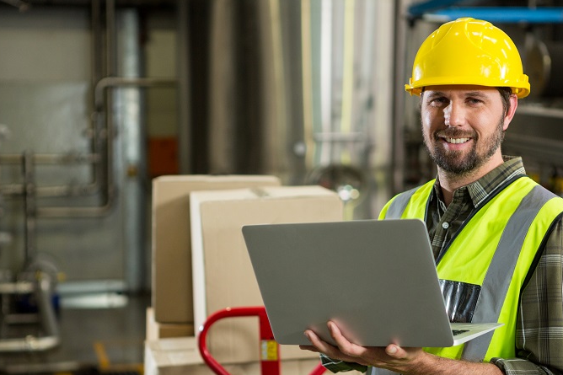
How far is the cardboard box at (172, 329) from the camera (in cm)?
359.6
